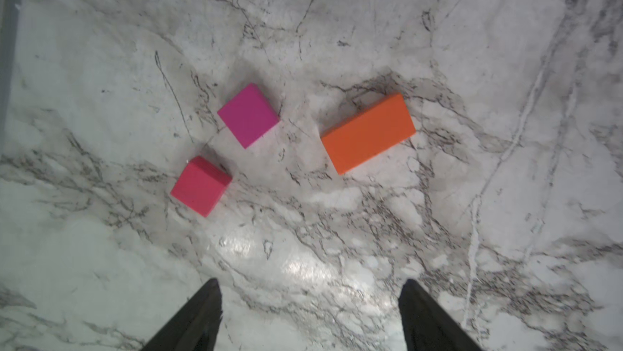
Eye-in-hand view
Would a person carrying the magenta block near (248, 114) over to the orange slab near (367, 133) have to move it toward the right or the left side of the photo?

right

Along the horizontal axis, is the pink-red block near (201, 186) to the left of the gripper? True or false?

True

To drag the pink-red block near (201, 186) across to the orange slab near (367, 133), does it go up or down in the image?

up

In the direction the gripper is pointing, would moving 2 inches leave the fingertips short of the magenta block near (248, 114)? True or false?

True

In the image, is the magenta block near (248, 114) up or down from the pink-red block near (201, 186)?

up

